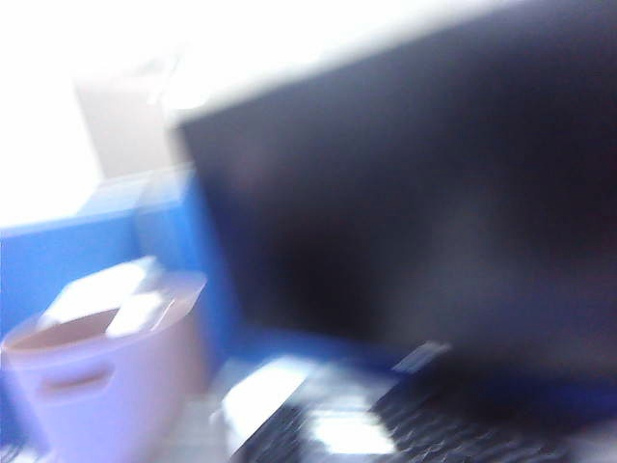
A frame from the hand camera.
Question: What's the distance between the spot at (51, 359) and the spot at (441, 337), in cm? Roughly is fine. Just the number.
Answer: 37

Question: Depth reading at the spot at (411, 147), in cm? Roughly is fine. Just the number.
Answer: 42

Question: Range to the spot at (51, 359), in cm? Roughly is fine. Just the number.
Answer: 38

